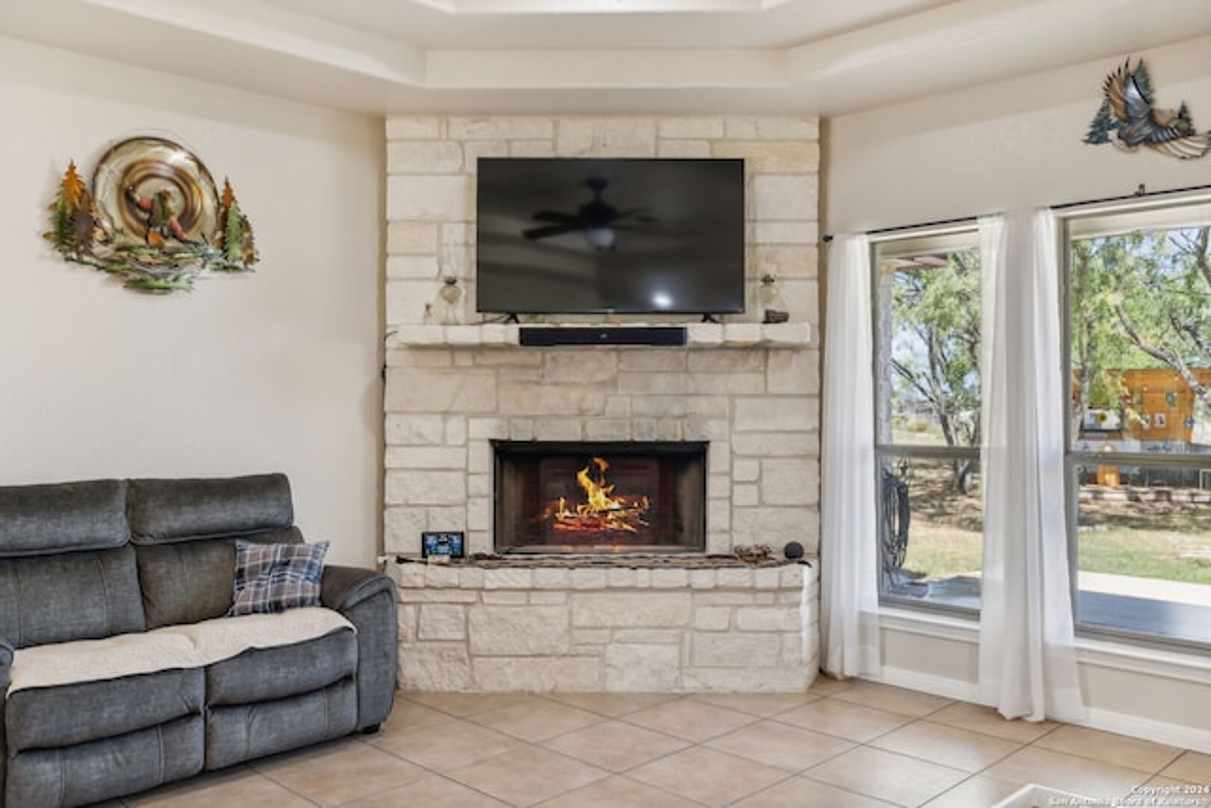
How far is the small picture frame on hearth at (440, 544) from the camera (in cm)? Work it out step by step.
Edges: (420, 544), (465, 544)
True span ≈ 21.3 cm
Span in pixels = 465 − 420 = 45 px
Focal length ≈ 1020 px
Depth = focal length × true span ÷ span in pixels = 1020 × 21.3 ÷ 45 = 482.8 cm
